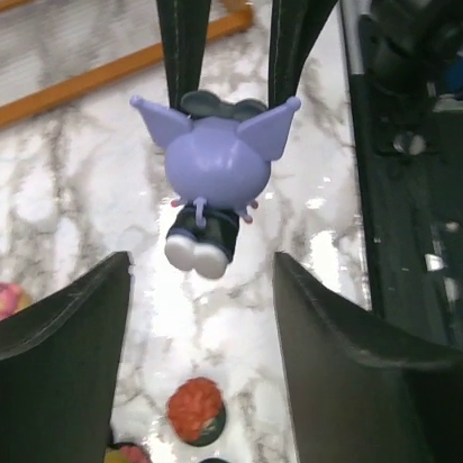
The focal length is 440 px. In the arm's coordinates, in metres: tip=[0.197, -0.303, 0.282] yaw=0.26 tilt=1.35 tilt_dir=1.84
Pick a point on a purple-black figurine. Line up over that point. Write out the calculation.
Purple-black figurine: at (223, 145)
Where the gripper would land: (198, 262)
Error right in the image ≈ 0.010 m
Error up in the image ≈ 0.028 m
Image right, in the arm's axes = (cos(yaw), sin(yaw)) = (cos(0.26), sin(0.26)) = (0.966, 0.257)
Image up, in the arm's axes = (-sin(yaw), cos(yaw)) = (-0.257, 0.966)
Move = error right · image right + error up · image up = 0.010 · (0.966, 0.257) + 0.028 · (-0.257, 0.966) = (0.002, 0.030) m
New position = tip + move = (0.197, -0.303) + (0.002, 0.030) = (0.199, -0.273) m
Length of the move = √(0.002² + 0.030²) = 0.030 m
Lined up before moving (within 0.02 m)? 0.030 ≥ 0.02, so no
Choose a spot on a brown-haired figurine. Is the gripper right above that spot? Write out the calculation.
Brown-haired figurine: at (196, 406)
Where the gripper would land: (198, 262)
Error right in the image ≈ -0.021 m
Error up in the image ≈ -0.035 m
Image right, in the arm's axes = (cos(yaw), sin(yaw)) = (cos(0.26), sin(0.26)) = (0.966, 0.257)
Image up, in the arm's axes = (-sin(yaw), cos(yaw)) = (-0.257, 0.966)
Move = error right · image right + error up · image up = -0.021 · (0.966, 0.257) + (-0.035) · (-0.257, 0.966) = (-0.011, -0.039) m
New position = tip + move = (0.197, -0.303) + (-0.011, -0.039) = (0.186, -0.342) m
Length of the move = √((-0.011)² + (-0.039)²) = 0.041 m
Lined up (within 0.02 m)? 0.041 ≥ 0.02, so no
